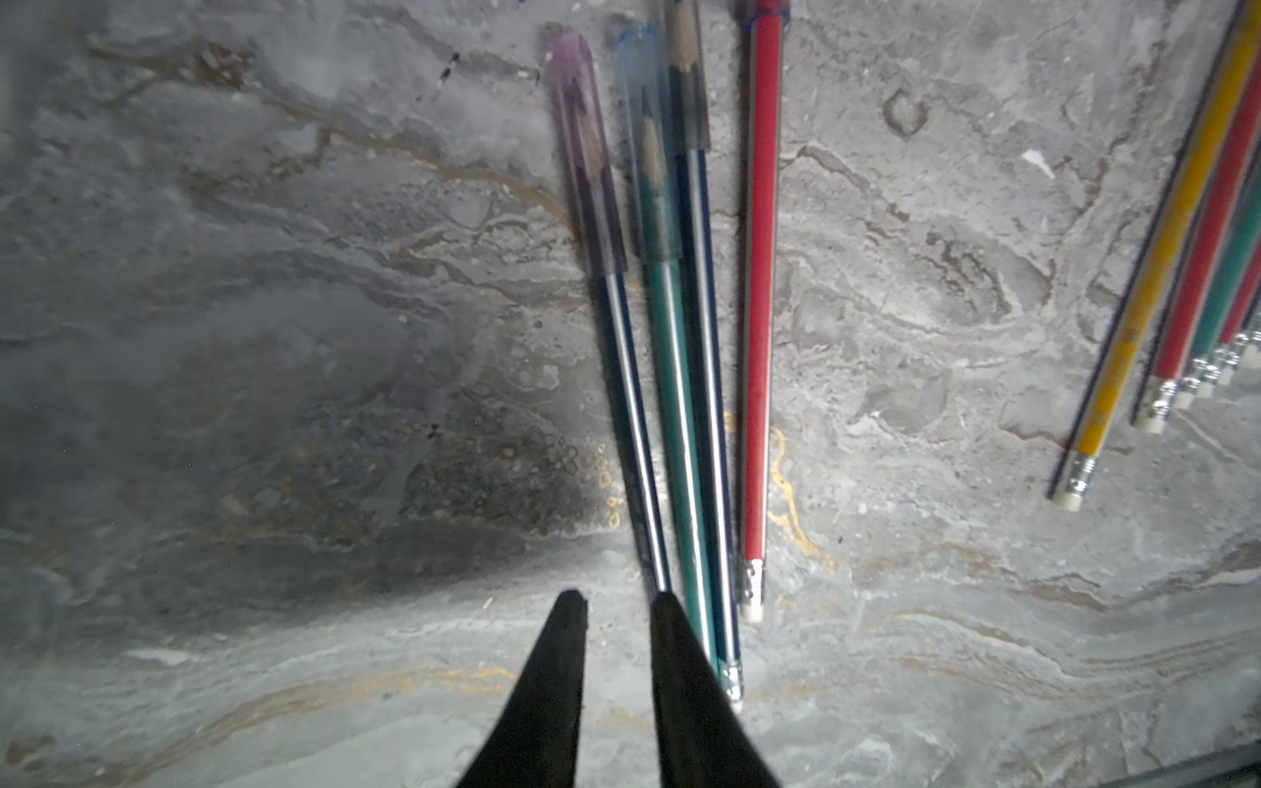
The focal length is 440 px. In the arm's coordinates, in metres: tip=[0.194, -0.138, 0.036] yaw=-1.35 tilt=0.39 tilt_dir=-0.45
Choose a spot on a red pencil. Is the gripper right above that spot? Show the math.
Red pencil: at (755, 477)
Where the gripper would land: (595, 548)
Gap right in the picture ≈ 0.046 m
Gap up in the picture ≈ 0.016 m
Picture right, in the arm's axes = (cos(yaw), sin(yaw)) = (cos(-1.35), sin(-1.35)) = (0.219, -0.976)
Picture up, in the arm's axes = (-sin(yaw), cos(yaw)) = (0.976, 0.219)
Move = gap right × picture right + gap up × picture up = 0.046 × (0.219, -0.976) + 0.016 × (0.976, 0.219) = (0.026, -0.041) m
New position = tip + move = (0.194, -0.138) + (0.026, -0.041) = (0.220, -0.179) m
Distance to move = √(0.026² + (-0.041)²) = 0.049 m
Lined up (within 0.02 m)? 0.049 ≥ 0.02, so no
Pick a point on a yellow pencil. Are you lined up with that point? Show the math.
Yellow pencil: at (1123, 340)
Where the gripper would land: (595, 548)
Gap right in the picture ≈ 0.181 m
Gap up in the picture ≈ 0.049 m
Picture right, in the arm's axes = (cos(yaw), sin(yaw)) = (cos(-1.35), sin(-1.35)) = (0.219, -0.976)
Picture up, in the arm's axes = (-sin(yaw), cos(yaw)) = (0.976, 0.219)
Move = gap right × picture right + gap up × picture up = 0.181 × (0.219, -0.976) + 0.049 × (0.976, 0.219) = (0.087, -0.166) m
New position = tip + move = (0.194, -0.138) + (0.087, -0.166) = (0.281, -0.304) m
Distance to move = √(0.087² + (-0.166)²) = 0.187 m
Lined up (within 0.02 m)? 0.187 ≥ 0.02, so no
